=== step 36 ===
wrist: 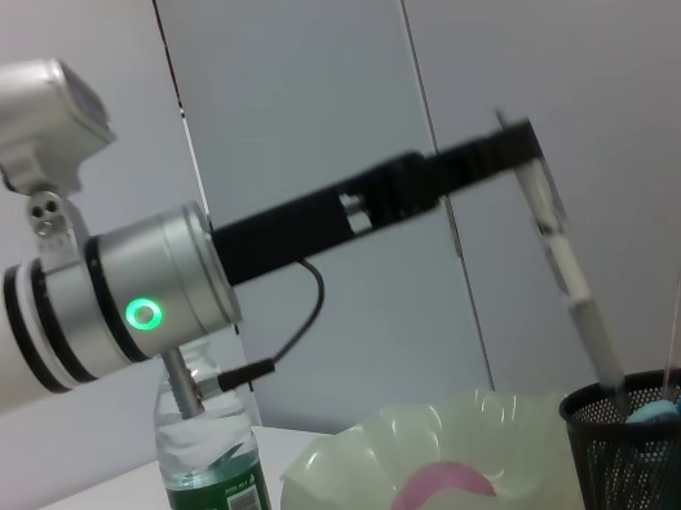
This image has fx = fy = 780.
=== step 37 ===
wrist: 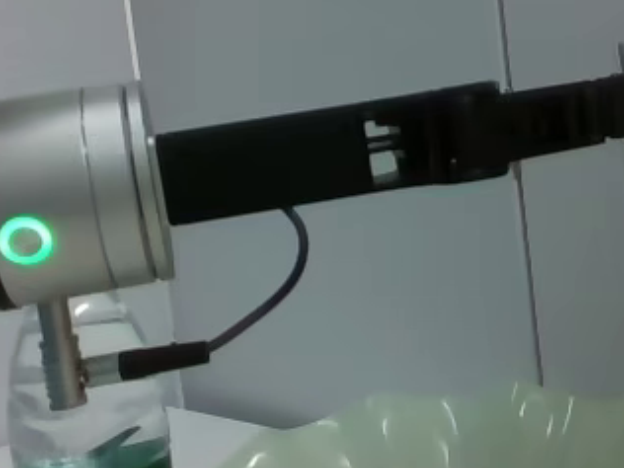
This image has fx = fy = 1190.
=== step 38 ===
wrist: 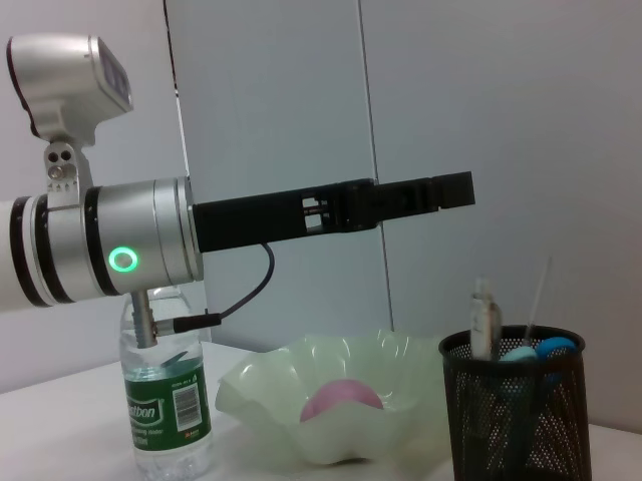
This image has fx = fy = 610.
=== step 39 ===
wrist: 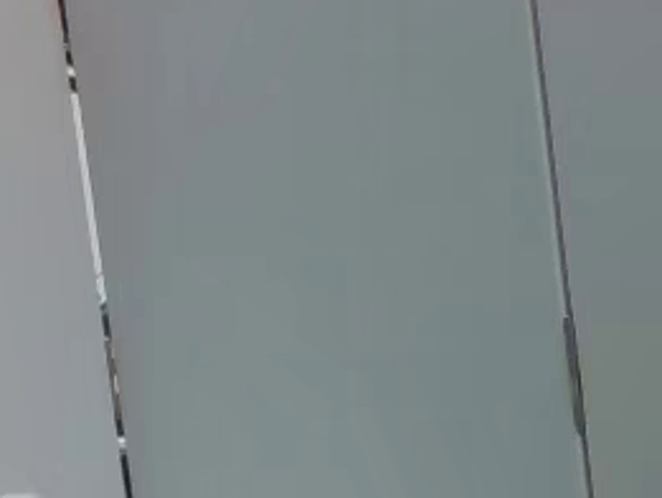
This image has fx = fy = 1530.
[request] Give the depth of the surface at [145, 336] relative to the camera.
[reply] approx. 35.8 inches
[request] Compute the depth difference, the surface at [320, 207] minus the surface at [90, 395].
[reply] approx. -7.1 inches
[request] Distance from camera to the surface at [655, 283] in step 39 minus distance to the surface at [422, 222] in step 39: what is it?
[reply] approx. -4.5 inches
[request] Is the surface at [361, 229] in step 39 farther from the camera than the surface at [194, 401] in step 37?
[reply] no
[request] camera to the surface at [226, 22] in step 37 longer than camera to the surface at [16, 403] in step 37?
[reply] yes
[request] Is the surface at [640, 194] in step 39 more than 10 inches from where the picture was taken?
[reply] yes
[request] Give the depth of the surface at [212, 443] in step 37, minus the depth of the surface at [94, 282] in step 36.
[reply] 20.2 inches
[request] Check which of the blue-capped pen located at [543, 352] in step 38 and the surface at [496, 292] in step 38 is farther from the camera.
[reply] the surface at [496, 292] in step 38
